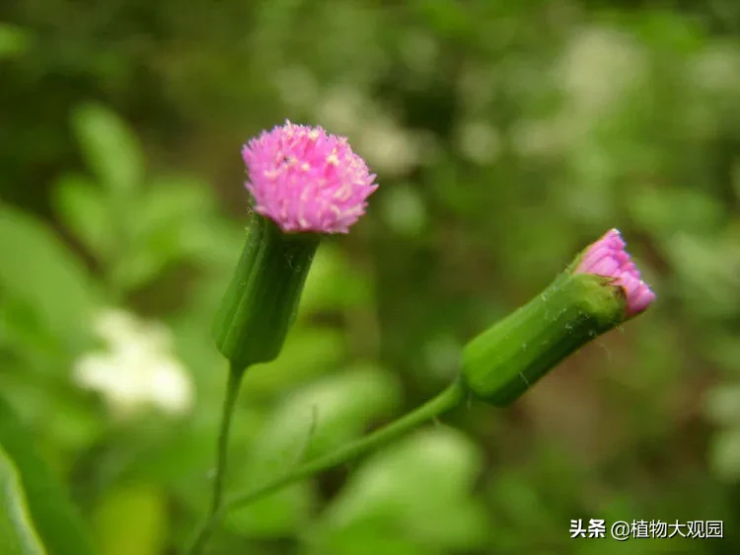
need distance the blurred green leaf @ [414, 495] to the unopened flower bud @ [555, 322]
Give it in m. Use a full sentence.
Going straight from the blurred green leaf @ [414, 495] to the unopened flower bud @ [555, 322] covers 0.065 metres.
Please work out how wide the blurred green leaf @ [414, 495] is. Give it in m. Tell me briefly.
Edge to edge, the blurred green leaf @ [414, 495] spans 0.013 metres.
how far away is the green stem @ [357, 445] from the camera in this shot
Give it in m. Use a full sentence.
The camera sees the green stem @ [357, 445] at a depth of 0.074 metres.
Hey, how wide's the unopened flower bud @ [555, 322]? Give it in m. Use a full sentence.
The span of the unopened flower bud @ [555, 322] from edge to edge is 0.004 metres.
Hey, which is nearer the camera, the unopened flower bud @ [555, 322] or the blurred green leaf @ [414, 495]? Use a full sentence.
In the comparison between the unopened flower bud @ [555, 322] and the blurred green leaf @ [414, 495], the closer to the camera is the unopened flower bud.
Sanity check: how long is the unopened flower bud @ [555, 322] really? Give it in m. Use a full sentence.
The actual length of the unopened flower bud @ [555, 322] is close to 0.014 metres.
